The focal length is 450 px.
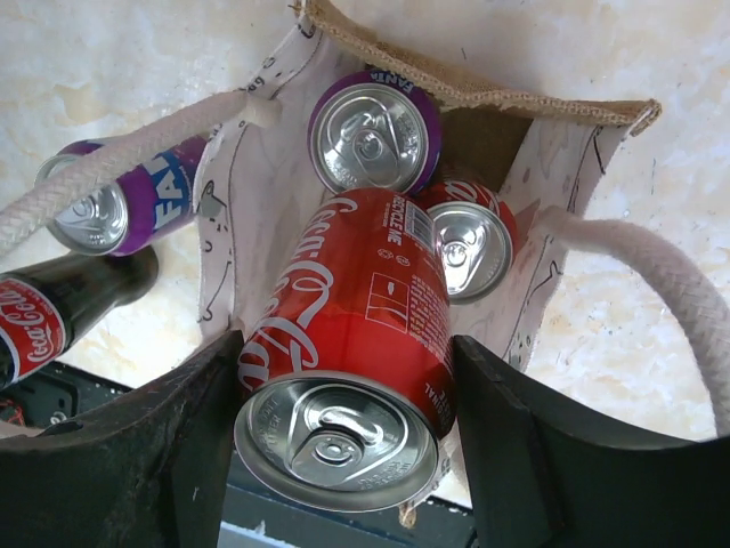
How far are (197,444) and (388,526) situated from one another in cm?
41.8

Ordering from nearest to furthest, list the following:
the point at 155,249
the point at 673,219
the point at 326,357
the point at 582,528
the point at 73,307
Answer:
the point at 582,528 → the point at 326,357 → the point at 73,307 → the point at 673,219 → the point at 155,249

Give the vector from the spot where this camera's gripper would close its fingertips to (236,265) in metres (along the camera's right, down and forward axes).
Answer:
(-0.061, -0.026, 0.077)

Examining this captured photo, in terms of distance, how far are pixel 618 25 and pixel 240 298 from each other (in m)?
0.279

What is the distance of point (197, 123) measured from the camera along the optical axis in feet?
0.506

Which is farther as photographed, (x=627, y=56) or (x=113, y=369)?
(x=113, y=369)

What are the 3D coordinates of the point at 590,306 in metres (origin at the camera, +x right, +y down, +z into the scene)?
(0.172, 0.022, 0.339)

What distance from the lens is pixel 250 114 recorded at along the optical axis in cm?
17.5

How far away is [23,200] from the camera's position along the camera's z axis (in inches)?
4.95

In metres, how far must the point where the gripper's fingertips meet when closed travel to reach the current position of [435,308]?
0.030

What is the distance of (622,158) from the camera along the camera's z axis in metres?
0.299

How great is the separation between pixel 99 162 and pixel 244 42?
207 millimetres

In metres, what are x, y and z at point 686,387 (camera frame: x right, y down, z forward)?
(0.258, 0.088, 0.355)

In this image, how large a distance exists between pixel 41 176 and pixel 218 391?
203 millimetres

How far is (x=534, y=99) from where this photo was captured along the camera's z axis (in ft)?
0.557

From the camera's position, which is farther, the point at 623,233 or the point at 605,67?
the point at 605,67

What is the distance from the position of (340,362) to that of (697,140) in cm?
31.0

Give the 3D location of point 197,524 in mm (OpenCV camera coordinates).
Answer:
(-35, 51, 92)

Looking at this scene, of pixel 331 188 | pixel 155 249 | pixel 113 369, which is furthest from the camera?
pixel 113 369

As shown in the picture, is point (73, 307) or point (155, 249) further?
point (155, 249)

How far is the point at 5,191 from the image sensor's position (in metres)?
0.362

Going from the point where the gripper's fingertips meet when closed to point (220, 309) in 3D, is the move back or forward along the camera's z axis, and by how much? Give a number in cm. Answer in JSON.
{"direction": "forward", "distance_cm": 7.3}

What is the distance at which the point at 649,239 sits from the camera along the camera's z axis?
113mm

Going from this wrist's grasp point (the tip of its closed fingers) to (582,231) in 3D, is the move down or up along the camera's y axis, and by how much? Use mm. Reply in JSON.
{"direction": "up", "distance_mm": 36}

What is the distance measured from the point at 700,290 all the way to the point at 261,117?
6.28 inches

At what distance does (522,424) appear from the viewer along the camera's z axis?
0.261 feet

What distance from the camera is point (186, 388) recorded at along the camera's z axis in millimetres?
94
